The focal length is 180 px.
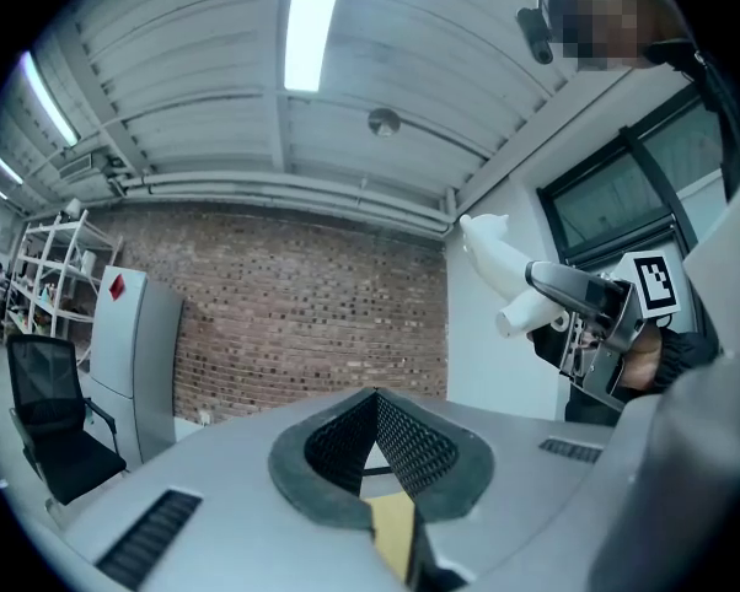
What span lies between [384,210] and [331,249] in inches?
24.52

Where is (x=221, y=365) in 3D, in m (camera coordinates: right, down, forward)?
(-1.233, 0.576, 1.251)

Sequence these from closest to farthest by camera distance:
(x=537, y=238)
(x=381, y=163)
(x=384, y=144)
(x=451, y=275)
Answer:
(x=537, y=238) < (x=384, y=144) < (x=381, y=163) < (x=451, y=275)

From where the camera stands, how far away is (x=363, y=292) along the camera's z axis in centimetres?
172.3

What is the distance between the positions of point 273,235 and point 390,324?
55.28 inches

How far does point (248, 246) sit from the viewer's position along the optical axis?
1.518 meters

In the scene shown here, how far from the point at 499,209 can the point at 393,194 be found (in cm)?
108.3

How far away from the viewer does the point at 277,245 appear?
1596 millimetres

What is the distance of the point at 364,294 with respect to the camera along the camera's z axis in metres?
1.724

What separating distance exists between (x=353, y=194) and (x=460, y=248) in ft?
4.009

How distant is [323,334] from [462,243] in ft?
5.441

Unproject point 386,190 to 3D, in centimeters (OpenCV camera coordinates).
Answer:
(17.7, -114.2, 184.6)

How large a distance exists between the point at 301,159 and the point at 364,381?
84.15 inches

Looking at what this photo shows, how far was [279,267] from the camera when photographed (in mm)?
1560

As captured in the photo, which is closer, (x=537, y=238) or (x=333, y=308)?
(x=537, y=238)

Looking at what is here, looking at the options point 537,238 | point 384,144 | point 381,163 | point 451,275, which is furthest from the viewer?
point 451,275

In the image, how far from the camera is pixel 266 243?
1570 mm

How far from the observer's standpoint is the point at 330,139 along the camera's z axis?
1272mm

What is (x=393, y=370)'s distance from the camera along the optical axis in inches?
64.45

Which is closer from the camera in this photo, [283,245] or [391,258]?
[283,245]

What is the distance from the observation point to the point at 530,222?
1035 millimetres

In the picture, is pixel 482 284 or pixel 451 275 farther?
pixel 451 275

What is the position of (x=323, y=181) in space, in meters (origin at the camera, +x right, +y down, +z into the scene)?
(-0.384, -0.954, 1.371)
